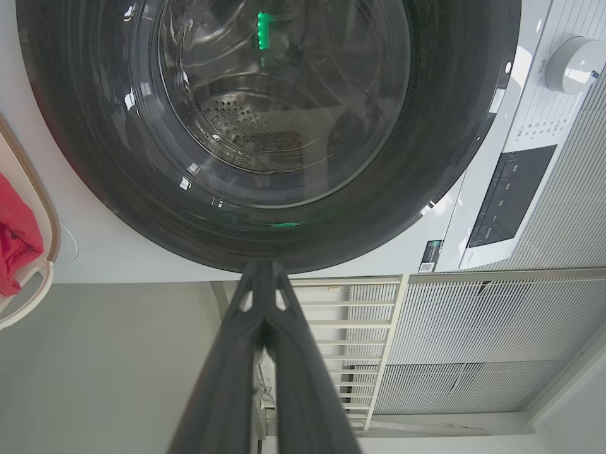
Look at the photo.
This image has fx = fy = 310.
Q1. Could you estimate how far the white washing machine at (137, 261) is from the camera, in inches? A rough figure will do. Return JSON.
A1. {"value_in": 18}

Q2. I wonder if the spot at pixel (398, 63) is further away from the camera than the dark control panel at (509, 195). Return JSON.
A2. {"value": false}

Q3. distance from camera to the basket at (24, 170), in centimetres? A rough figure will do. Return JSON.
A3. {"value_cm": 36}

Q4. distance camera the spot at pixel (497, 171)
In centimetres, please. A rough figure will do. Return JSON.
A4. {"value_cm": 40}

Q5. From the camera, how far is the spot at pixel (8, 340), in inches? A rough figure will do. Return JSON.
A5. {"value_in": 18}

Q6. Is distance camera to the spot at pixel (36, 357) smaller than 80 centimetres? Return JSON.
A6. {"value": true}

